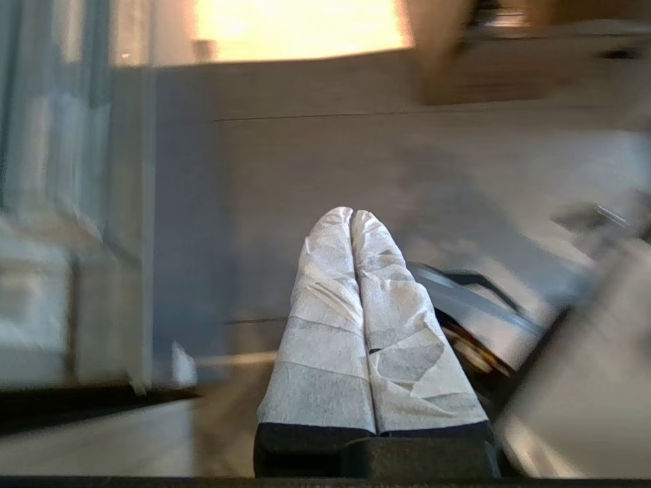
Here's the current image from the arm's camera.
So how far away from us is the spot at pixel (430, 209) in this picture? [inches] That's 46.8 inches.
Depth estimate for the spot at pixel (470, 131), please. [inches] About 49.8 inches from the camera.
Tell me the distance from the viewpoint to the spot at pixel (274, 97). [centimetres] Estimated at 122.7 centimetres.
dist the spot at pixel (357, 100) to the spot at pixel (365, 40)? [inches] They're about 7.8 inches apart.
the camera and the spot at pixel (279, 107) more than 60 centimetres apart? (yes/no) Yes
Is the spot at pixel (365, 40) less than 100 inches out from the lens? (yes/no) Yes
